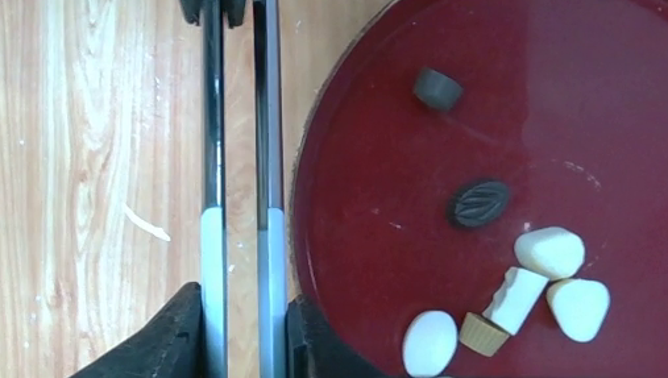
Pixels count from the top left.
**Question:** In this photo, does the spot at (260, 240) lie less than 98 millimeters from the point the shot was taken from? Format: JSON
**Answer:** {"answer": false}

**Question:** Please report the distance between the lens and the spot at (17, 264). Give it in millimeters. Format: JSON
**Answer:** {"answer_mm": 309}

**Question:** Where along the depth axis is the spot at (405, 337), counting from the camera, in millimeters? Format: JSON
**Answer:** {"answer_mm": 326}

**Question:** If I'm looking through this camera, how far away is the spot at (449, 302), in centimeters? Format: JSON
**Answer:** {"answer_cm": 33.0}

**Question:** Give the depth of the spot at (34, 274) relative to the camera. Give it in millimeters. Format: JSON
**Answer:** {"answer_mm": 309}

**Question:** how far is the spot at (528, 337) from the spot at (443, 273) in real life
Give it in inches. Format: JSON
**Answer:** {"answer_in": 2.5}

